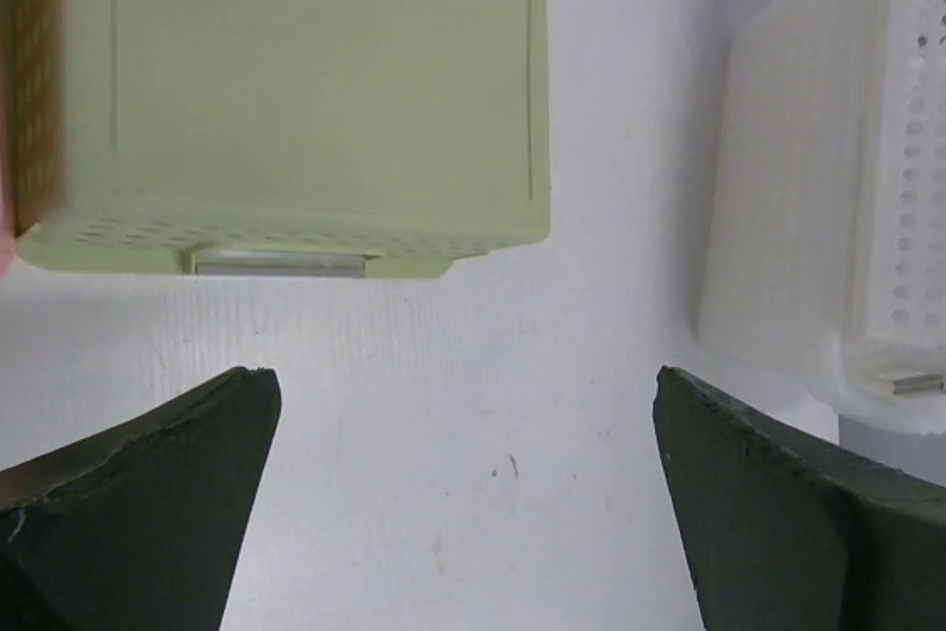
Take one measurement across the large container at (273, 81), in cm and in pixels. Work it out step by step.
Real size ≈ 20.2 cm
Opposite edges: (15, 82), (546, 82)
Size in the image = 546 - 15 = 531 px
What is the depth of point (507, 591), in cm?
39.2
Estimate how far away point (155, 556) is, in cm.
9.6
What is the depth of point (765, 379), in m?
0.60
